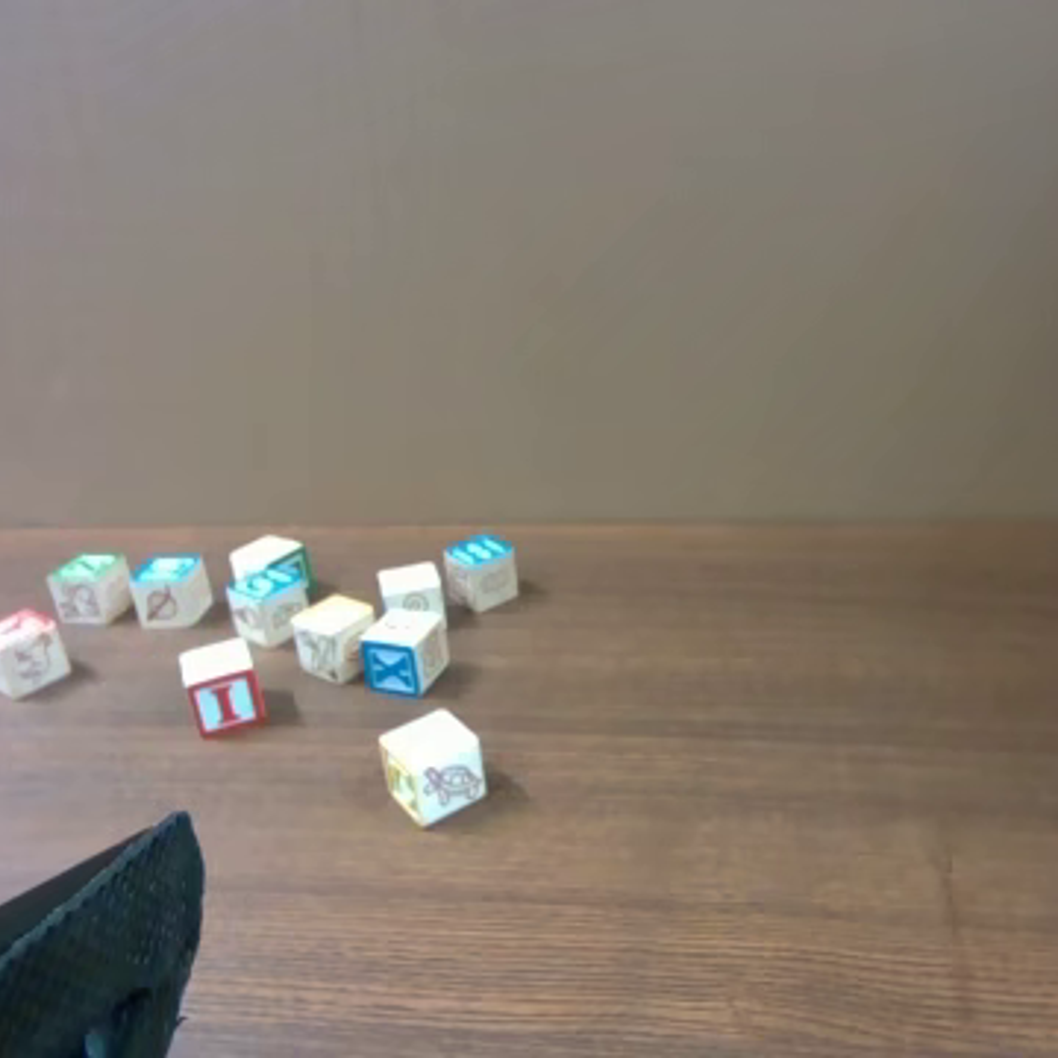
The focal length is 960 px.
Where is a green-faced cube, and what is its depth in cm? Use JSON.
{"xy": [92, 598], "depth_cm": 53.3}
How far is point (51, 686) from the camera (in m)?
0.48
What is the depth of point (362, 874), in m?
0.35
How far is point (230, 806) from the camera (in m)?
0.39
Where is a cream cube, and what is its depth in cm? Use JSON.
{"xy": [333, 627], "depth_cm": 46.8}
